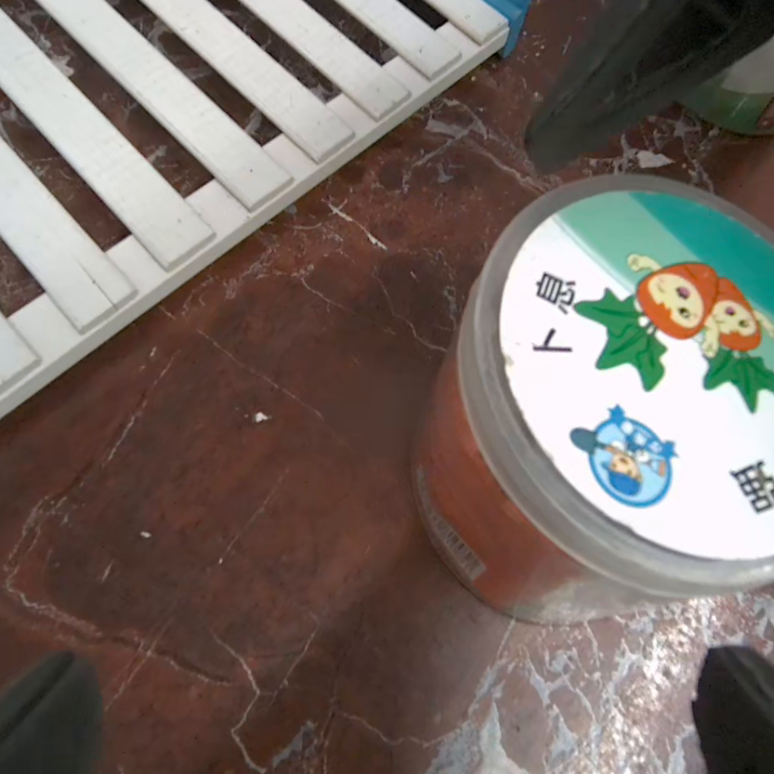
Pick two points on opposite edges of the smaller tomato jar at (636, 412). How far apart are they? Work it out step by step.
True span ≈ 8.2 cm
Opposite edges: (592, 179), (673, 600)
Span in pixels = √((673 − 592)² + (600 − 179)²) = 429 px
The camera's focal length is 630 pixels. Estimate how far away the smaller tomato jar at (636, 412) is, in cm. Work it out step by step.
Distance from the camera = focal length × true span ÷ span in pixels = 630 × 8.2 ÷ 429 = 12.0 cm
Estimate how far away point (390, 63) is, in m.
0.250
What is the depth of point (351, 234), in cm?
23.1
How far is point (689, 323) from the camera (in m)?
0.126
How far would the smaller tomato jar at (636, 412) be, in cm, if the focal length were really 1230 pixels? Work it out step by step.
Distance from the camera = focal length × true span ÷ span in pixels = 1230 × 8.2 ÷ 429 = 23.5 cm
